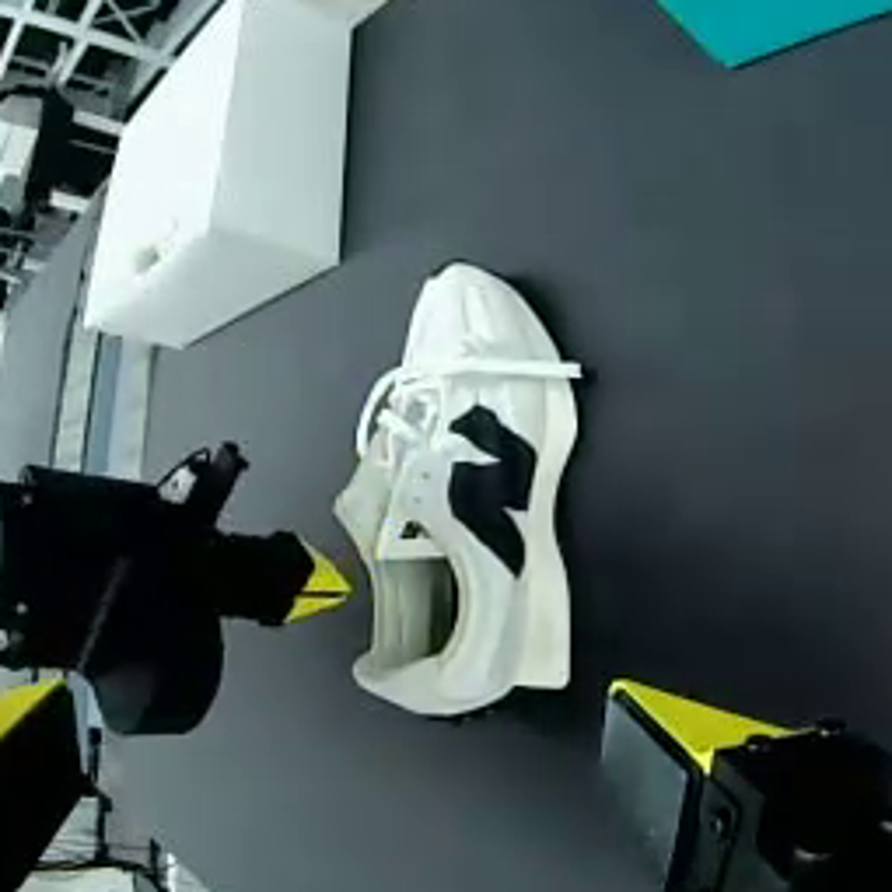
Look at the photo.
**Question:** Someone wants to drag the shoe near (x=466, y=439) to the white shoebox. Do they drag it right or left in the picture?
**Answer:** left

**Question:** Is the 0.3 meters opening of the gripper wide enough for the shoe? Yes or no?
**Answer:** yes

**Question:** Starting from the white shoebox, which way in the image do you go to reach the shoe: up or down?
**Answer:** down

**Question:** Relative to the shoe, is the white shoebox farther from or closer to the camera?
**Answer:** farther

